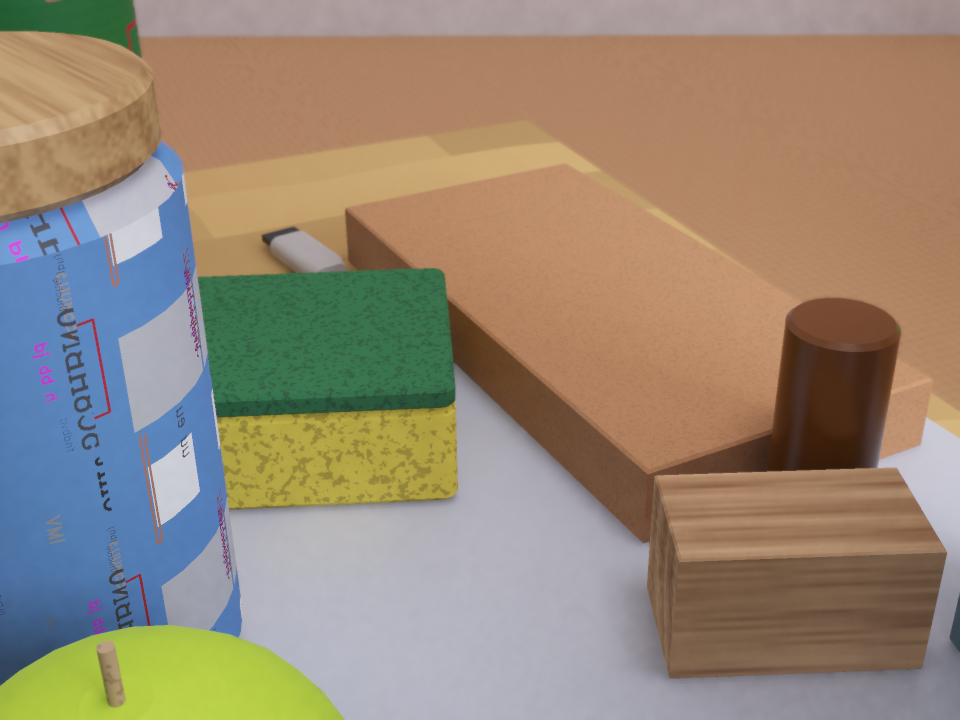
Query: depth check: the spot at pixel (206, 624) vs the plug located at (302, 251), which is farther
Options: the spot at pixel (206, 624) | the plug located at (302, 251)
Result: the plug located at (302, 251)
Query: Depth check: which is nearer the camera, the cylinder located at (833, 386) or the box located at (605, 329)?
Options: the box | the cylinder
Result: the cylinder
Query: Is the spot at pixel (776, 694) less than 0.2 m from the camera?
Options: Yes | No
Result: No
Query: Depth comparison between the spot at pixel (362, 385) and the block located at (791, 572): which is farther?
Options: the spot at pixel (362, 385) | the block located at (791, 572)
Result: the spot at pixel (362, 385)
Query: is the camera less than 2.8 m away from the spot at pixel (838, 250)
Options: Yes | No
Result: Yes
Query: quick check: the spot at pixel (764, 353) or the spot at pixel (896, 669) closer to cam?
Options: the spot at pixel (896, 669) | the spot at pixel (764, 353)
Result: the spot at pixel (896, 669)
